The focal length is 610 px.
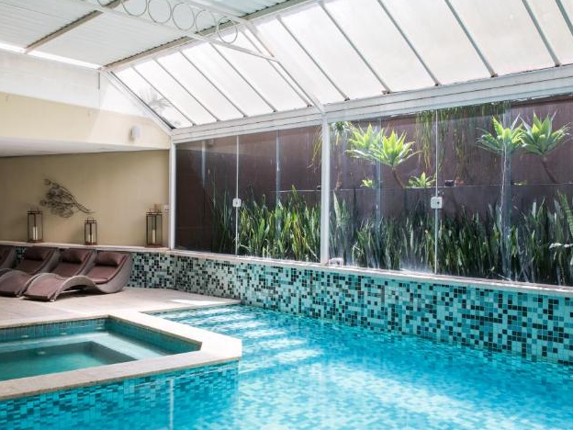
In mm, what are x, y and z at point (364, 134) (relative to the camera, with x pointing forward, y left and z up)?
(9517, -1175, 1233)

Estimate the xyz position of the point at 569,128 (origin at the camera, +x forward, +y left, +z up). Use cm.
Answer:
(747, -329, 101)

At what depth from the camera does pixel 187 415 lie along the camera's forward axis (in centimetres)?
524

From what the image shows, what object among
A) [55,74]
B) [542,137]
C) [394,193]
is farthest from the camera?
[55,74]

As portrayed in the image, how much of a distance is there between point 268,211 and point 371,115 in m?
2.68

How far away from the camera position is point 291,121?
10.5m

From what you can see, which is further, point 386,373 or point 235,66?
point 235,66

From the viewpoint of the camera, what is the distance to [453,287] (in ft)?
26.9

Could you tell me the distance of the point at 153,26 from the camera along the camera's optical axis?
30.2 ft

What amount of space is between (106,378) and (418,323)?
4.46 metres

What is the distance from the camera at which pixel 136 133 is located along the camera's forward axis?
12150 millimetres

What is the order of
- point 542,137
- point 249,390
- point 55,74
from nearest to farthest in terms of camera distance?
point 249,390 → point 542,137 → point 55,74

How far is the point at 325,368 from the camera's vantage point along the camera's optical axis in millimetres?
6864

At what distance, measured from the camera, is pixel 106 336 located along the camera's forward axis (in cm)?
837

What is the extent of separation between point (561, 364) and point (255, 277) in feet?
16.8

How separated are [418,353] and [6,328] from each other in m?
5.43

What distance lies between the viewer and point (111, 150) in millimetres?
12931

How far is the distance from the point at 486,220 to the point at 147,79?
6.97 metres

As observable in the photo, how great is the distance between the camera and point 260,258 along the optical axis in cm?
1092

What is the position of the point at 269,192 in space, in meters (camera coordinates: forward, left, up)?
(10.99, 0.32, 0.40)

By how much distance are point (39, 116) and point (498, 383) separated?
8621 millimetres

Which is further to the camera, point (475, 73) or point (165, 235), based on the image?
point (165, 235)

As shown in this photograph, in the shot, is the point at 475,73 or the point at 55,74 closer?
the point at 475,73
